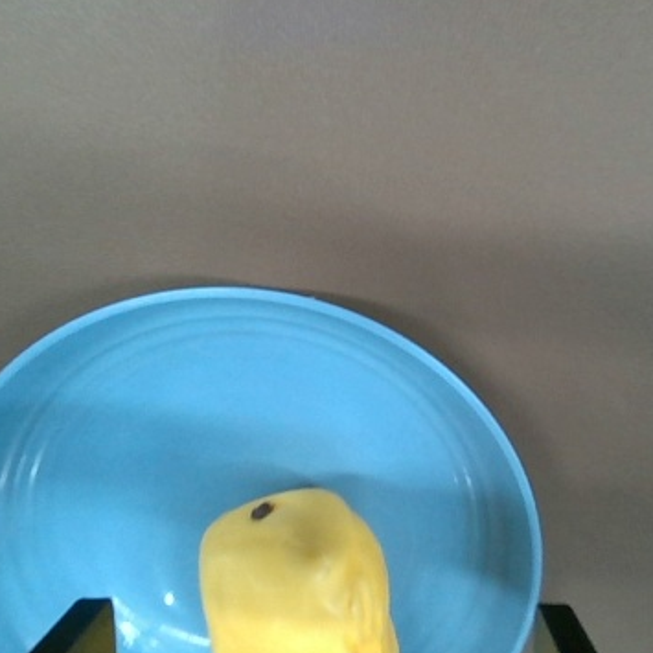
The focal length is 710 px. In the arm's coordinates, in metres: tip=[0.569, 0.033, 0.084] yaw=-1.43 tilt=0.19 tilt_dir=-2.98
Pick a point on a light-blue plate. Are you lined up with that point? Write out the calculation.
Light-blue plate: at (24, 447)
Spot straight below the gripper: (341, 486)
Offset right in the picture ≈ -0.104 m
Offset up in the picture ≈ 0.011 m
Picture right, in the arm's axes = (cos(yaw), sin(yaw)) = (cos(-1.43), sin(-1.43)) = (0.140, -0.990)
Picture up, in the arm's axes = (-sin(yaw), cos(yaw)) = (0.990, 0.140)
Move = offset right · picture right + offset up · picture up = -0.104 · (0.140, -0.990) + 0.011 · (0.990, 0.140) = (-0.004, 0.104) m
Goal = tip + move = (0.569, 0.033) + (-0.004, 0.104) = (0.565, 0.137) m
Length of the move = √((-0.004)² + 0.104²) = 0.104 m
Lined up (within 0.02 m)? 0.104 ≥ 0.02, so no
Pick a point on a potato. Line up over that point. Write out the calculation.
Potato: at (300, 613)
Spot straight below the gripper: (341, 486)
Offset right in the picture ≈ -0.011 m
Offset up in the picture ≈ -0.028 m
Picture right, in the arm's axes = (cos(yaw), sin(yaw)) = (cos(-1.43), sin(-1.43)) = (0.140, -0.990)
Picture up, in the arm's axes = (-sin(yaw), cos(yaw)) = (0.990, 0.140)
Move = offset right · picture right + offset up · picture up = -0.011 · (0.140, -0.990) + (-0.028) · (0.990, 0.140) = (-0.029, 0.007) m
Goal = tip + move = (0.569, 0.033) + (-0.029, 0.007) = (0.540, 0.040) m
Length of the move = √((-0.029)² + 0.007²) = 0.030 m
Lined up to begin with (within 0.02 m)? 0.030 ≥ 0.02, so no
